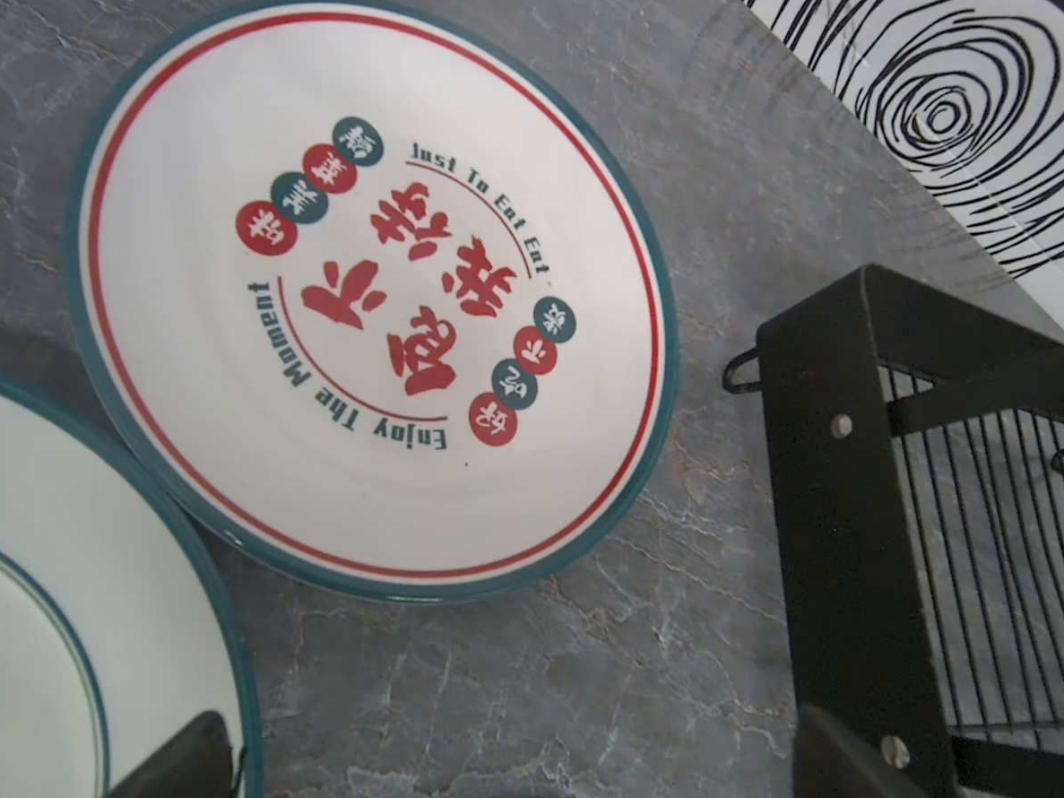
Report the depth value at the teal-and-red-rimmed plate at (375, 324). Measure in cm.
~20.6 cm

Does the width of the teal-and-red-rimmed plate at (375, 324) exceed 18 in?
No

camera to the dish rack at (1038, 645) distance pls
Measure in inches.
~12.6 in

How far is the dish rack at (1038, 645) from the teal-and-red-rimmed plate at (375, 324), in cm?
~37.7 cm

